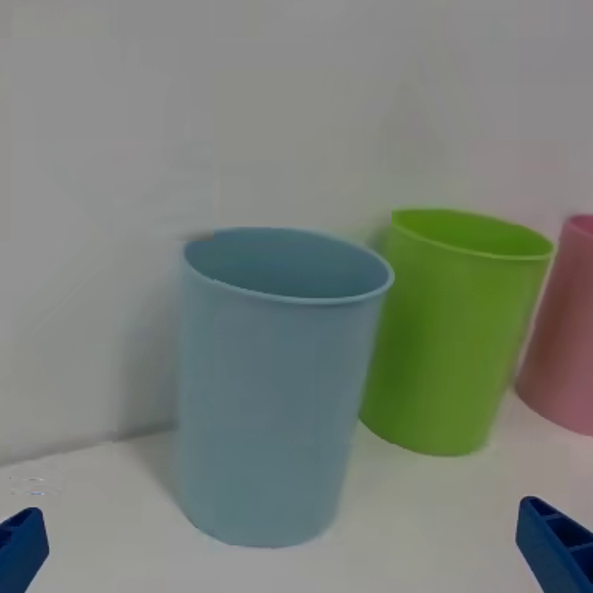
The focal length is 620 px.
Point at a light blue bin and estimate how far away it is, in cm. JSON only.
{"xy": [270, 392], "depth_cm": 43.7}
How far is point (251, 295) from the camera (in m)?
0.403
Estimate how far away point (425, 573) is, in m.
0.505
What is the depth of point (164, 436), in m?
0.633
